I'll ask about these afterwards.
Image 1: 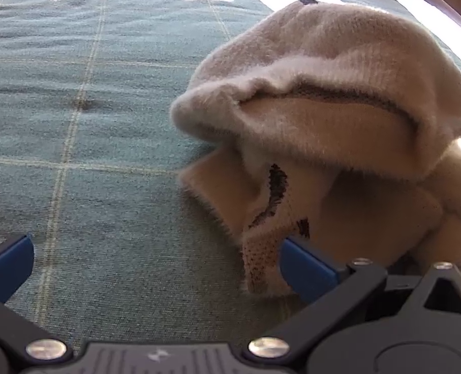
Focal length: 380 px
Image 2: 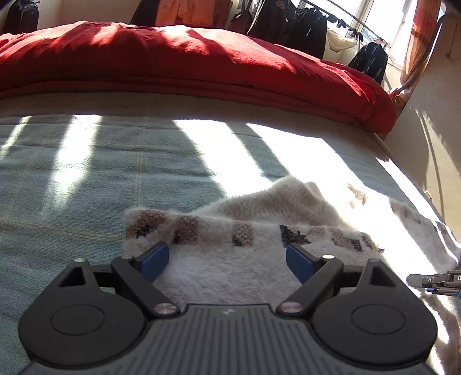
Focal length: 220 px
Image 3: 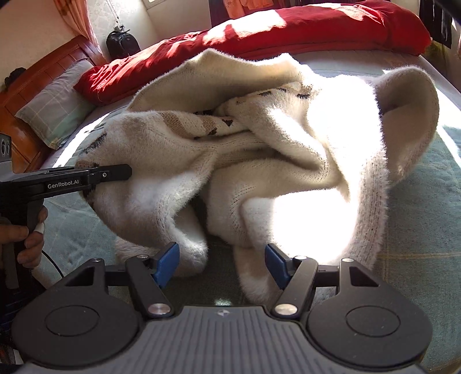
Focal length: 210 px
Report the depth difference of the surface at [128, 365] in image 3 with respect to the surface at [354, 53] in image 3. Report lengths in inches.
-18.2
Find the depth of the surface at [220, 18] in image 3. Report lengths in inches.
51.1
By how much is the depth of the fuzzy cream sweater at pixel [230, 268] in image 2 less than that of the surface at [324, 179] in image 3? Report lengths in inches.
1.8
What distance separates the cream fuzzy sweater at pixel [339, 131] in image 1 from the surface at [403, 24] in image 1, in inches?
3.6
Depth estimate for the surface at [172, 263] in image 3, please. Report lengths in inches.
4.4
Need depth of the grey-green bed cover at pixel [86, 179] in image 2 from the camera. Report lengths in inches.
8.2
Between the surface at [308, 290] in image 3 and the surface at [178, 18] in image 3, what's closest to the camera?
surface at [308, 290] in image 3
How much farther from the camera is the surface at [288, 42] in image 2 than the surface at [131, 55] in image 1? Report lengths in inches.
47.1
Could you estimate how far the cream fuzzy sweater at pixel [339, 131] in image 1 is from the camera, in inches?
8.9
